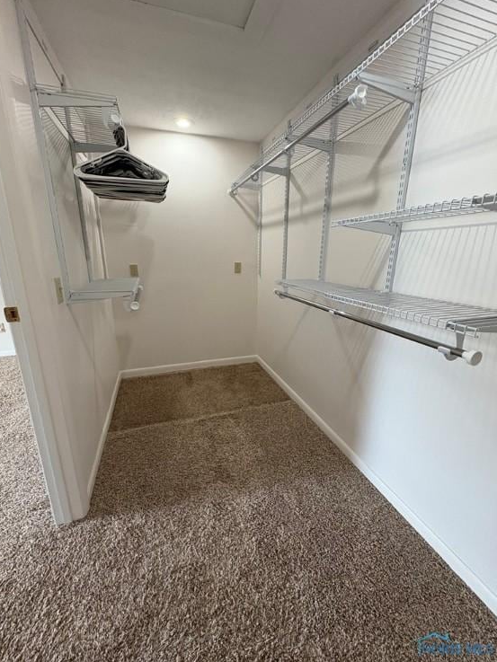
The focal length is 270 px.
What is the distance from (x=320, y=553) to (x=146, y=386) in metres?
1.98

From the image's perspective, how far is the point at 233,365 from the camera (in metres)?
3.15

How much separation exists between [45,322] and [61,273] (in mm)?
312

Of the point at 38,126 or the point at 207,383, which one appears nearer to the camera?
the point at 38,126

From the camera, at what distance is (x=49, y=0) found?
3.67 ft

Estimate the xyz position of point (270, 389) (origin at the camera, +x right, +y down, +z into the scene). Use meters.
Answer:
(0.20, 0.55, 2.61)

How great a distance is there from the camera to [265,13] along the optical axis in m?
1.17

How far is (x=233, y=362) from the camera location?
317cm

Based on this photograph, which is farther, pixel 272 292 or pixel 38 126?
pixel 272 292

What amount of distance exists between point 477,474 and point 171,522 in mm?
1341

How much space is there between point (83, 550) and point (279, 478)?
1003 mm

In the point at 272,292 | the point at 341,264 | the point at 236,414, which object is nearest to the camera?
the point at 341,264

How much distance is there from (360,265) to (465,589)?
1.47 m

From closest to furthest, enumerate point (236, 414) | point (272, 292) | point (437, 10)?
point (437, 10) → point (236, 414) → point (272, 292)

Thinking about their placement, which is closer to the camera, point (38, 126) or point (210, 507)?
point (38, 126)

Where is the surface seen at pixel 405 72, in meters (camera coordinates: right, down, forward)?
(0.68, -1.12, 1.17)

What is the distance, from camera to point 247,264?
2.92 meters

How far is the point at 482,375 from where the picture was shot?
3.31 feet

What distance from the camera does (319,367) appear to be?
204cm

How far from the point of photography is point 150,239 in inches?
100

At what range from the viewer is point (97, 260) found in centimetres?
211

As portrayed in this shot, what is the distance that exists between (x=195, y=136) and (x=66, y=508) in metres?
2.88

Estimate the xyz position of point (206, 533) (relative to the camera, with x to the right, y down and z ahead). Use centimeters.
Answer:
(-20, 95, 131)
